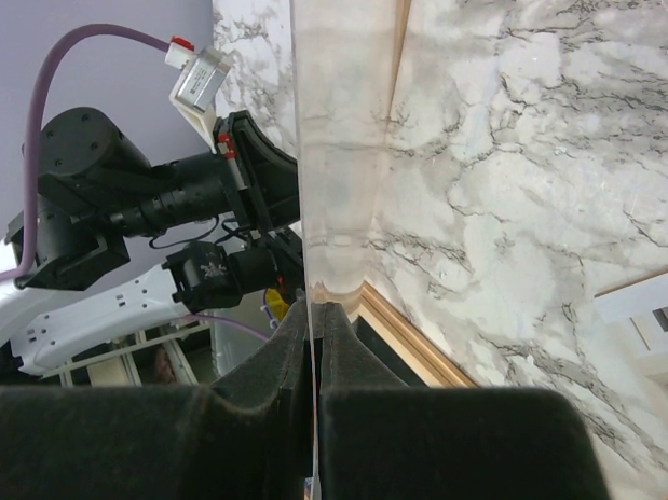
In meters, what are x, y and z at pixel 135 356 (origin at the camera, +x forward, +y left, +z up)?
(2.719, 1.281, -0.686)

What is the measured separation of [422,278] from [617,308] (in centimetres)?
16.4

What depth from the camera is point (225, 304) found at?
0.567 m

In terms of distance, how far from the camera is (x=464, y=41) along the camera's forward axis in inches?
11.44

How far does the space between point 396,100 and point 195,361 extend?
279.0 cm

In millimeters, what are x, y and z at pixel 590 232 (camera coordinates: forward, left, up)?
(247, -152, 11)

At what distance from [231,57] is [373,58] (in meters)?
0.330

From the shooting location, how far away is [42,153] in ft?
0.973

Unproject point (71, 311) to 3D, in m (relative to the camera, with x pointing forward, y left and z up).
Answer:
(0.500, 0.312, -0.074)

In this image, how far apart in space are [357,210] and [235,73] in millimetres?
328

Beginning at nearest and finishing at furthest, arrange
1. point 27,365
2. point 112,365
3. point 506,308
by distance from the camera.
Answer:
1. point 506,308
2. point 27,365
3. point 112,365

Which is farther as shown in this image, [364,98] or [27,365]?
[27,365]

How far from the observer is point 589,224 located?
24.7cm

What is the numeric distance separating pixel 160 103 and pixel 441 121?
0.553 m

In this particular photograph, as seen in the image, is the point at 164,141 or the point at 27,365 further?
the point at 164,141

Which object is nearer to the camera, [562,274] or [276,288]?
[562,274]

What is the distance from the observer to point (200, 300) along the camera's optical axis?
0.537 metres

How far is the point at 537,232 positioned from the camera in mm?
276

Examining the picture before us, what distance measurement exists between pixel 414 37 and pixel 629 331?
0.251 m

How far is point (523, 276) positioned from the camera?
0.292 m

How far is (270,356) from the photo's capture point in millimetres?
93

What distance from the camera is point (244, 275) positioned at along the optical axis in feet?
1.904

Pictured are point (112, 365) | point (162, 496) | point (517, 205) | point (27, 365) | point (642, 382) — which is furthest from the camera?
point (112, 365)
